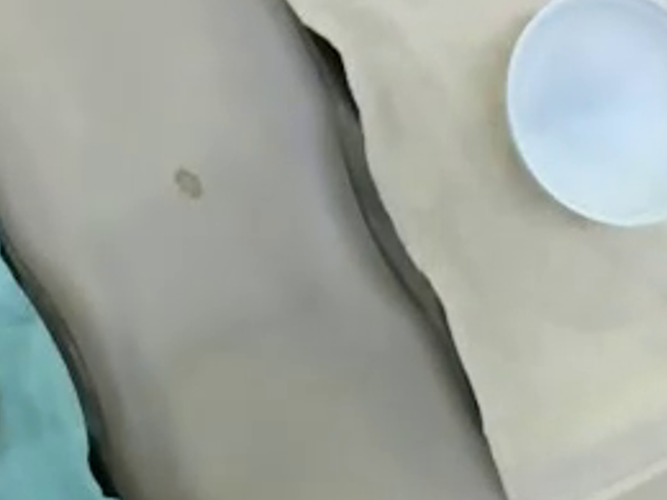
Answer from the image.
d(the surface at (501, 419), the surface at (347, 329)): 0.09m
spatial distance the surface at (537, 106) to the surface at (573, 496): 0.21m
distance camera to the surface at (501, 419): 0.46m
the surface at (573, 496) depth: 0.48m
